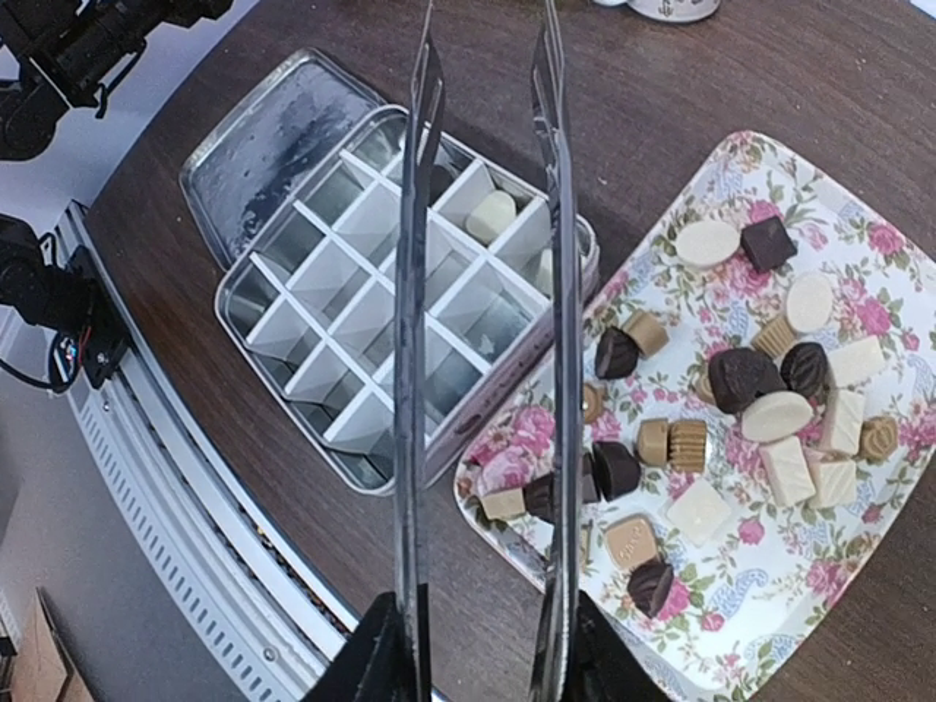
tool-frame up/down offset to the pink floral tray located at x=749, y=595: Down 0.124 meters.
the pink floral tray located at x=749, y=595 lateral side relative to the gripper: Right.
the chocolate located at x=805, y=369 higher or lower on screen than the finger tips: Higher.
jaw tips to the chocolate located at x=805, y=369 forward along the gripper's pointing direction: 0.138 meters.
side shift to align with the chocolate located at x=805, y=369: Right 0.173 meters.
